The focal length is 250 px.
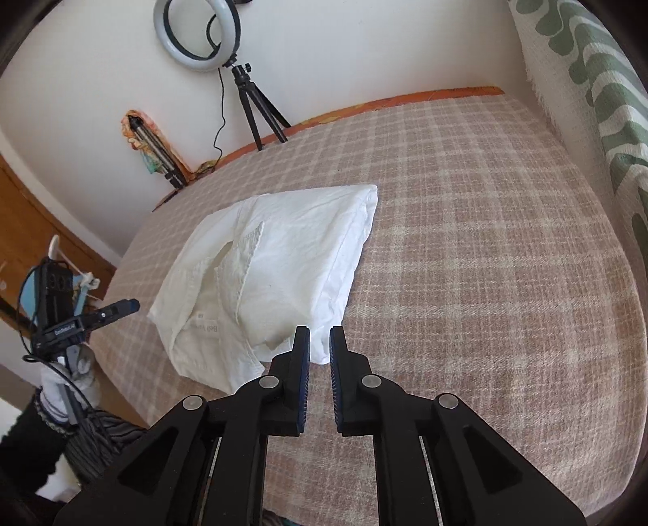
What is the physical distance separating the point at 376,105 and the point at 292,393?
1.703ft

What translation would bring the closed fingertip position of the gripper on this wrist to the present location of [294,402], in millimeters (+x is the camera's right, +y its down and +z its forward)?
(-9, 6, -58)

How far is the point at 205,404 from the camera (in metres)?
0.063

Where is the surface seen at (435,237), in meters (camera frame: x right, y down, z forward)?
(0.100, -0.027, 0.198)

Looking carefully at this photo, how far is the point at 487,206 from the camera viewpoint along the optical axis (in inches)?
7.41

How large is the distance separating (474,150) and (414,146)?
81mm

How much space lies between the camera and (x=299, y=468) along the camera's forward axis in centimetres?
13.9

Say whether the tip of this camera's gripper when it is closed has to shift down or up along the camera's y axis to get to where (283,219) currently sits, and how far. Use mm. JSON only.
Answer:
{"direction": "up", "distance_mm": 81}

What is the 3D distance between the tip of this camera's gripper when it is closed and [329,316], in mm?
43

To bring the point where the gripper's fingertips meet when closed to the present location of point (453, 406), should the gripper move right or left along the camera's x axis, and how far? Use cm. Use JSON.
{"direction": "right", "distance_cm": 4.0}

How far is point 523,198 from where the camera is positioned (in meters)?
0.172

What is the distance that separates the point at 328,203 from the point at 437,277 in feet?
0.376

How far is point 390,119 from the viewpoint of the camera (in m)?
0.345

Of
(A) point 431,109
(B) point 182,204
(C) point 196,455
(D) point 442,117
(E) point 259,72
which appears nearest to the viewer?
(C) point 196,455

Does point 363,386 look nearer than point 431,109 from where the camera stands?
Yes

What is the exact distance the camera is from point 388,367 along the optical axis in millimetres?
159

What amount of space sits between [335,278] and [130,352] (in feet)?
1.288

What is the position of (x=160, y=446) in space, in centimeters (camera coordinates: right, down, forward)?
(-4.4, 4.9, 4.5)

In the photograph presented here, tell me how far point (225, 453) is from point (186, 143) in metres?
0.795

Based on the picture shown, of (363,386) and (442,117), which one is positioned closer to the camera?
(363,386)

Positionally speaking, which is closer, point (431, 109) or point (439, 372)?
point (439, 372)

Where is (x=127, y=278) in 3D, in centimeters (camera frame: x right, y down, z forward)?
(-52.2, 2.6, 53.1)

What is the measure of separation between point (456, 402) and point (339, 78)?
556 mm

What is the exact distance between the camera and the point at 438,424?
56 millimetres

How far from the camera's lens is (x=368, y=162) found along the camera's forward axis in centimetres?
29.8

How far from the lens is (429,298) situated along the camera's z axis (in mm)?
173

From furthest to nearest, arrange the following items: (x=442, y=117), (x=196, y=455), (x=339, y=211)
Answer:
1. (x=442, y=117)
2. (x=339, y=211)
3. (x=196, y=455)
